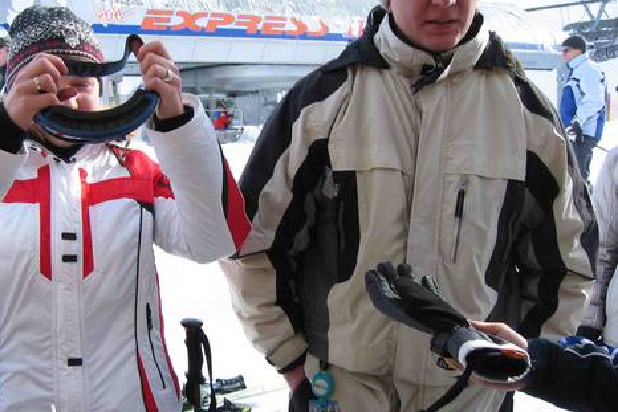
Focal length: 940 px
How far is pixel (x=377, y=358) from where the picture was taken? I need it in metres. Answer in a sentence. Pixel (x=377, y=358) sits about 1.67 metres away.
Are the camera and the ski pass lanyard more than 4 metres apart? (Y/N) N
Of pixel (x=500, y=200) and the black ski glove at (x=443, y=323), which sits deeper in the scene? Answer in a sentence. I'd go with pixel (x=500, y=200).
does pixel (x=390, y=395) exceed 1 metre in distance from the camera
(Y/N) Y
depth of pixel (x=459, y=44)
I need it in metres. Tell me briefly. Roughly 1.69 metres.
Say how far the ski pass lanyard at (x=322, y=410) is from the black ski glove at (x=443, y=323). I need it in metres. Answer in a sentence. My estimate is 0.42 metres.
